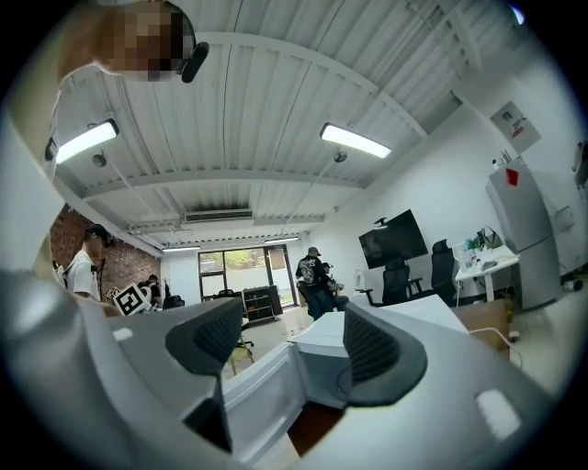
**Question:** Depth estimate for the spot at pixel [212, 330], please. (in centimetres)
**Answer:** Around 5.3 cm.

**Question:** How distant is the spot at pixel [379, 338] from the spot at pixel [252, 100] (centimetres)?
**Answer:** Around 213.4 cm.

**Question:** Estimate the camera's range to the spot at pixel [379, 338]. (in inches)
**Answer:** Around 1.9 in.

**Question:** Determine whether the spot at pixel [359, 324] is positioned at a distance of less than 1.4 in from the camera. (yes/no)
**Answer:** No.

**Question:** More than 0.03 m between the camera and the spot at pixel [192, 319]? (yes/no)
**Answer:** Yes.

